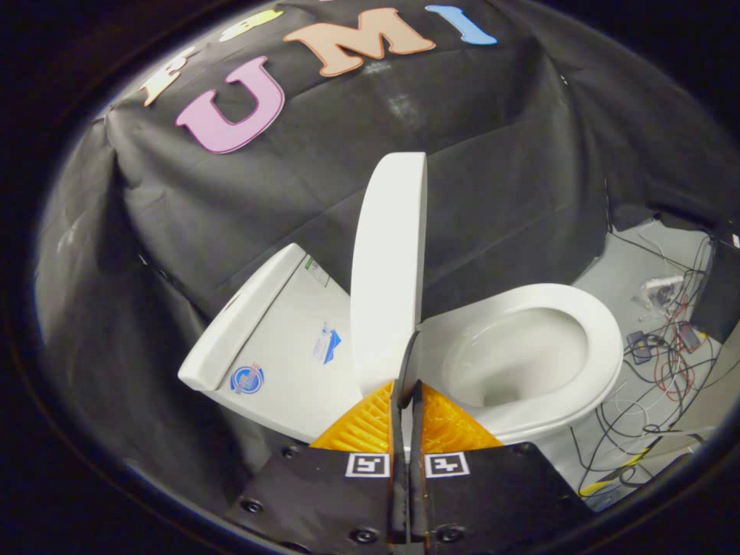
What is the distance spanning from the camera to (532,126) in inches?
21.08

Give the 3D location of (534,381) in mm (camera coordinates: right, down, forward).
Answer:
(325, 242, 390)

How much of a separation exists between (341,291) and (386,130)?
0.461m

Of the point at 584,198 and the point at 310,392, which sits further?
the point at 584,198

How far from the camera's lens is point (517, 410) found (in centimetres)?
26.5

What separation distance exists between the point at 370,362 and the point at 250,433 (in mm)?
566

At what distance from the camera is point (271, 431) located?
44.1 cm

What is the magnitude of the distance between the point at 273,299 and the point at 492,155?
0.688 metres

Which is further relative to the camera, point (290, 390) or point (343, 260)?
point (343, 260)

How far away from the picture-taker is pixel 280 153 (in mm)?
525

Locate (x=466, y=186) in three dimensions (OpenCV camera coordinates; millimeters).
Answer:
(253, -288, 611)

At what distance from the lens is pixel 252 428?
44.5 centimetres

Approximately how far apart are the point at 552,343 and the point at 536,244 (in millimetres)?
473

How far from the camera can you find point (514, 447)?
0.055m

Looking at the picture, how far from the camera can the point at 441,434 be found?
0.078m

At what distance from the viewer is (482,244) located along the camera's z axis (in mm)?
685

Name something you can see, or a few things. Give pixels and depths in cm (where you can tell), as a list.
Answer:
- bowl (512, 358): 45.0 cm
- white toilet lid (388, 270): 12.7 cm
- grey floor (628, 270)
- seat ring (597, 338)
- tank (281, 362): 32.2 cm
- dark box (728, 284)

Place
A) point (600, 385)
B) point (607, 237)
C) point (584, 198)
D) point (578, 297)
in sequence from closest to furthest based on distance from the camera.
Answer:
point (600, 385)
point (578, 297)
point (584, 198)
point (607, 237)
